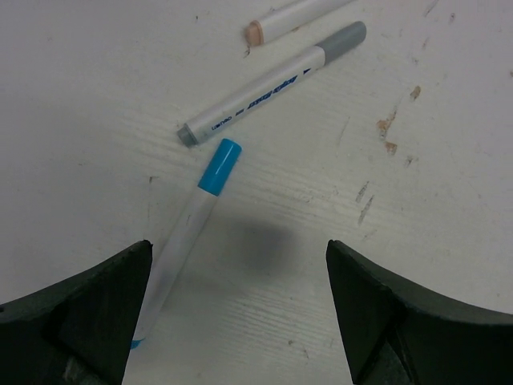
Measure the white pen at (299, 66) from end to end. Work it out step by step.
Physical size ≈ 12.4 cm
Endpoints: (182, 140), (365, 26)
Size in pixels = √((365 − 182)² + (140 − 26)²) = 216 px
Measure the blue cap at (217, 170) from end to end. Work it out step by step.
Physical size ≈ 3.0 cm
Endpoints: (207, 191), (232, 141)
Size in pixels = √((232 − 207)² + (191 − 141)²) = 56 px
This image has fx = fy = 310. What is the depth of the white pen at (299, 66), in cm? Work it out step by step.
Depth = focal length × physical size / size in pixels = 310 × 12.4 / 216 = 17.8 cm
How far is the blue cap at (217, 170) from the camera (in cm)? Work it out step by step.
Depth = focal length × physical size / size in pixels = 310 × 3.0 / 56 = 16.6 cm
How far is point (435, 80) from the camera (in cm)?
19.4
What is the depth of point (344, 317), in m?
0.122
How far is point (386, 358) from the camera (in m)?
0.085
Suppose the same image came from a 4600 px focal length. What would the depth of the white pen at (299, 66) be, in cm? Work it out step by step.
Depth = focal length × physical size / size in pixels = 4600 × 12.4 / 216 = 264.1 cm
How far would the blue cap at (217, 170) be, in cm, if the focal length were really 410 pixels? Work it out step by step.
Depth = focal length × physical size / size in pixels = 410 × 3.0 / 56 = 22.0 cm
